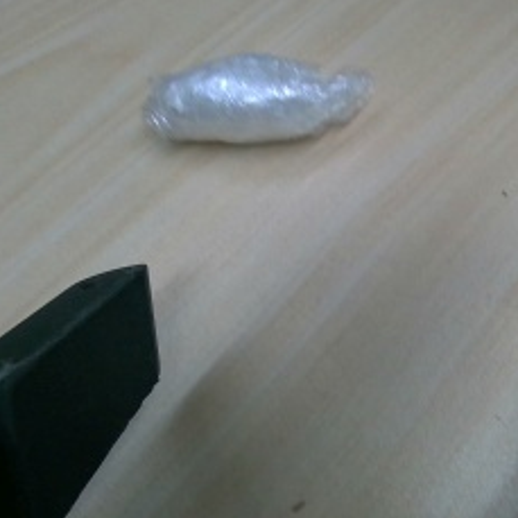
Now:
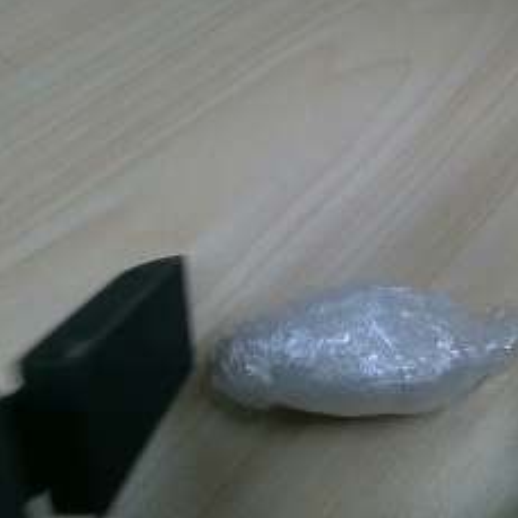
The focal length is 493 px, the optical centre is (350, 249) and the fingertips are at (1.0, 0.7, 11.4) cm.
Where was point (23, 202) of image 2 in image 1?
[7, 39]
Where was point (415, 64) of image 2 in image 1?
out of view
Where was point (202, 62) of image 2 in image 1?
out of view
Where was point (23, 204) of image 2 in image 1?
[7, 40]
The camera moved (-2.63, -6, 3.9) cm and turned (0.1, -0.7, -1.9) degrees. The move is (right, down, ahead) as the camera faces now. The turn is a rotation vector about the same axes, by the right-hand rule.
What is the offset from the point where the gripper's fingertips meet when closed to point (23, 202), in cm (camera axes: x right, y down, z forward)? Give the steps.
In image 1: (7, 39)
Lens distortion: small
Without the rotation = (7, 39) rotated by (-0.1, 0.7, 1.9) degrees = (23, 31)
Parallax in y = 31 - 202 = -171 px
Pixels from centre = 31 - 249 = -218 px
Depth = (focal length * move down - pixels from centre * move ahead) / parallax = (493 * (-6) - (-218) * 3.9) / (-171) = (-2958 - (-850.2)) / (-171) = -2107.8 / (-171) = 12.3 cm
Right of the camera = (x - centre x) * depth / focal length = (23 - 350) * 12.3 / 493 = -8.2 cm
Down from the camera = (y - centre y) * depth / focal length = (202 - 249) * 12.3 / 493 = -1.2 cm
From the fingertips = (right, down, depth) - fingertips = (-8.2, -1.2, 12.3) - (1.0, 0.7, 11.4) = (-9.2, -1.9, 0.9) cm
Between the fingers? no
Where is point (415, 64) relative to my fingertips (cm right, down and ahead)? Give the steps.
In image 1: out of view, so can't triangulate
Depth ~ 14.2 cm
Right of the camera = (x - centre x) * depth / focal length = (415 - 350) * 14.2 / 493 = 1.9 cm
Down from the camera = (y - centre y) * depth / focal length = (64 - 249) * 14.2 / 493 = -5.3 cm
From the fingertips = (right, down, depth) - fingertips = (1.9, -5.3, 14.2) - (1.0, 0.7, 11.4) = (0.9, -6.0, 2.8) cm
Between the fingers? no
